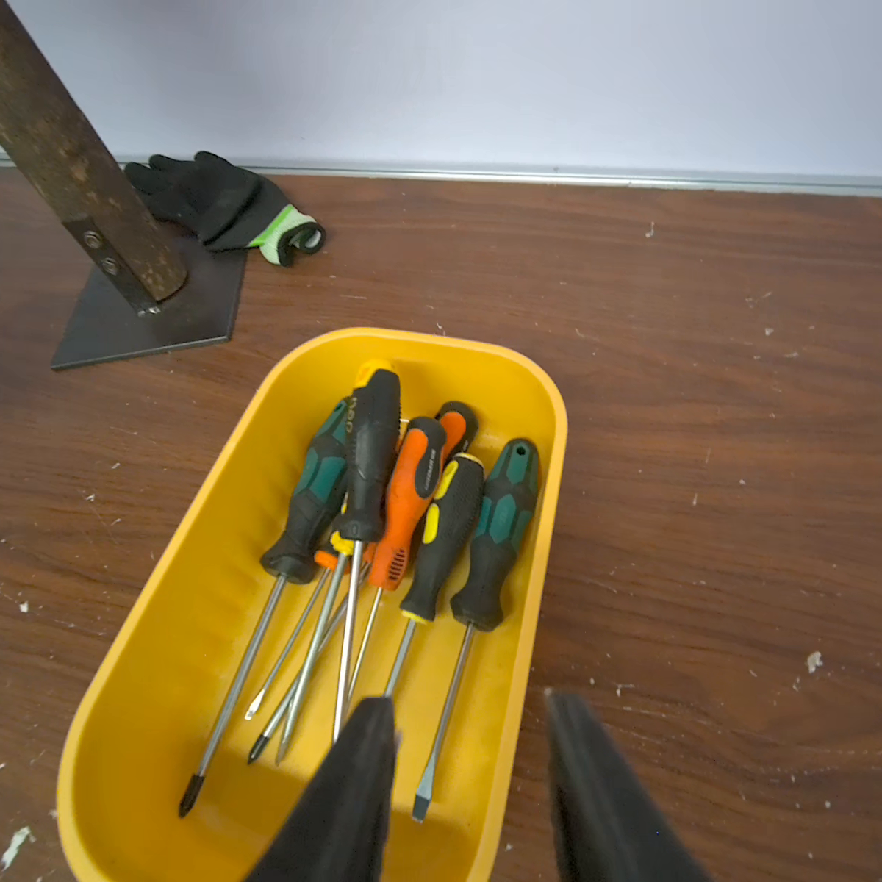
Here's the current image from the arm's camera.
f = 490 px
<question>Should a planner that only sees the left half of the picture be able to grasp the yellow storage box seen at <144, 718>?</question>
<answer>yes</answer>
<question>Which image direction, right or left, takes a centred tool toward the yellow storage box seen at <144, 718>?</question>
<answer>left</answer>
